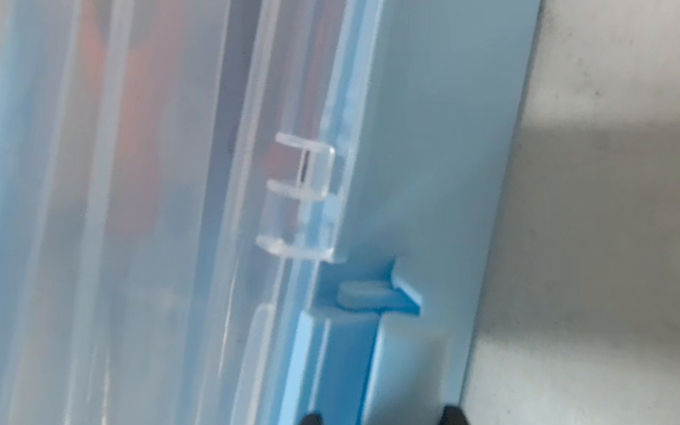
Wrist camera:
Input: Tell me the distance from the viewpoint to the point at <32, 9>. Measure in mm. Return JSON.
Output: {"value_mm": 76}
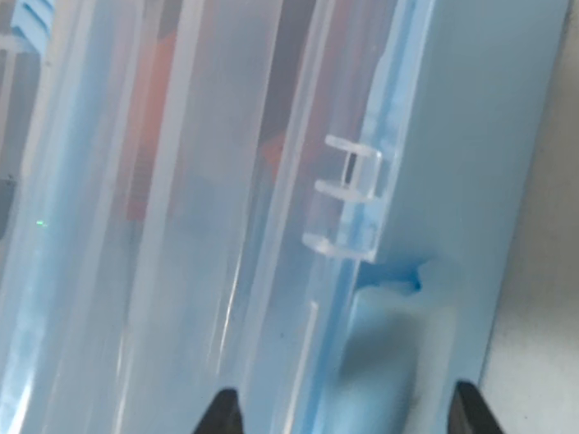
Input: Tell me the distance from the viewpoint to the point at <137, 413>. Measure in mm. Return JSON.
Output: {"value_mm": 120}
